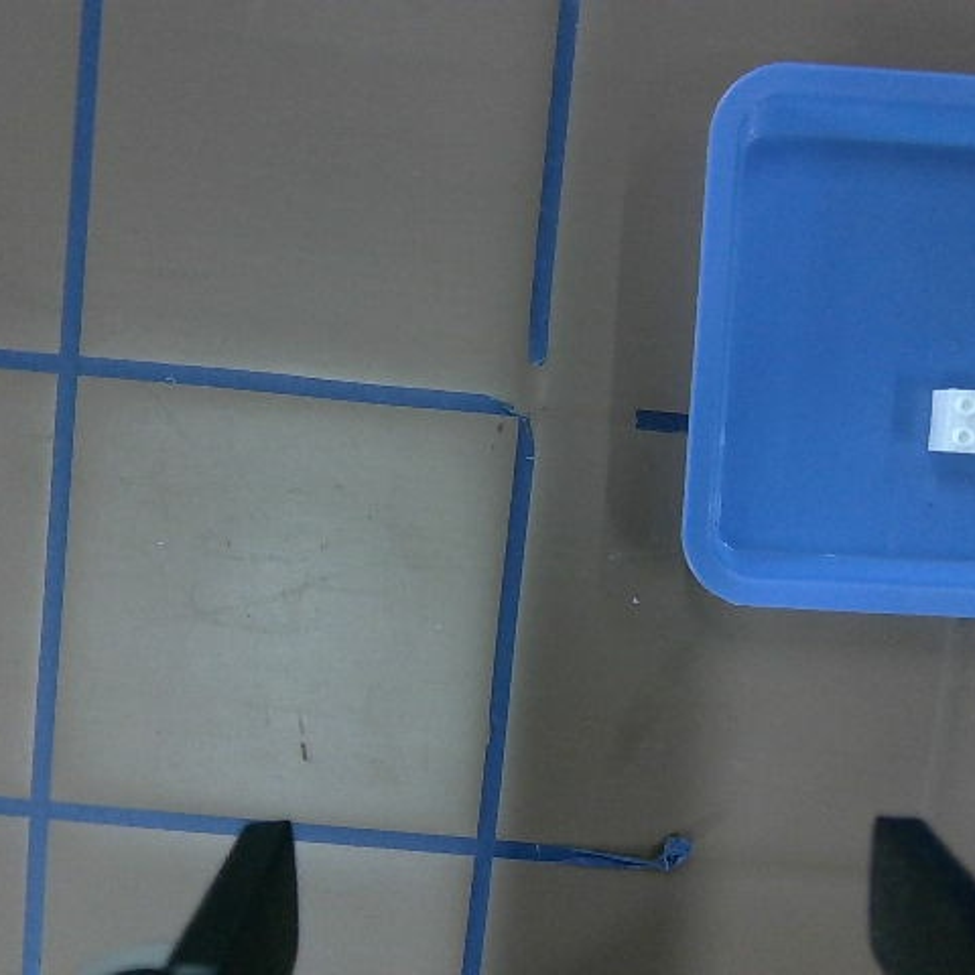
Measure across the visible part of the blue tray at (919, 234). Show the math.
Real size ≈ 26.3 cm
Edges: (919, 611), (946, 76)
Apparent size = √((946 - 919)² + (611 - 76)²) = 536 px
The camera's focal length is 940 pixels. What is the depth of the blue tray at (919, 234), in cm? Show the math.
Distance = focal length · real size / apparent size = 940 · 26.3 / 536 = 46.1 cm
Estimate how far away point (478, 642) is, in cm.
50.5
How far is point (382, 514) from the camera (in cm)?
49.9
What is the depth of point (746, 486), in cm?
50.1
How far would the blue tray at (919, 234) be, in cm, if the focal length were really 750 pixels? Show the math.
Distance = focal length · real size / apparent size = 750 · 26.3 / 536 = 36.8 cm
